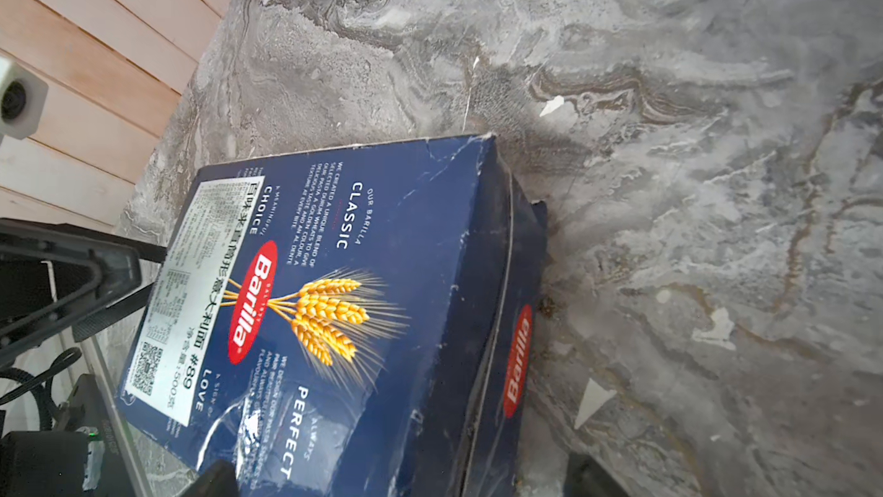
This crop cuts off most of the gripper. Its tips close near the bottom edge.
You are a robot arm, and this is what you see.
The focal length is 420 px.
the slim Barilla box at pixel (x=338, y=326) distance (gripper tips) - 6 centimetres
